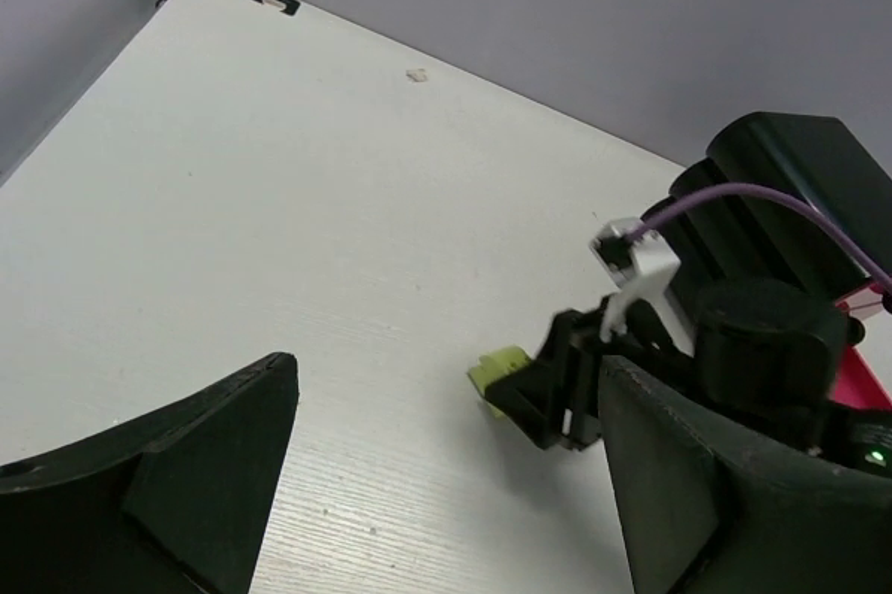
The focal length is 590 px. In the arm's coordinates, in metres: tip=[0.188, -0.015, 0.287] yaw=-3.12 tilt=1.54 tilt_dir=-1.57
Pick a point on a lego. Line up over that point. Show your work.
Lego: at (497, 372)
Spot straight below the gripper: (274, 584)
Offset right in the image ≈ 0.135 m
Offset up in the image ≈ 0.159 m
Image right, in the arm's axes = (cos(yaw), sin(yaw)) = (cos(-3.12), sin(-3.12)) = (-1.000, -0.022)
Image up, in the arm's axes = (-sin(yaw), cos(yaw)) = (0.022, -1.000)
Move = offset right × image right + offset up × image up = 0.135 × (-1.000, -0.022) + 0.159 × (0.022, -1.000) = (-0.132, -0.162) m
Goal = tip + move = (0.188, -0.015) + (-0.132, -0.162) = (0.056, -0.177) m
Distance to move = √((-0.132)² + (-0.162)²) = 0.209 m
Lined up to begin with (within 0.02 m)? 0.209 ≥ 0.02, so no
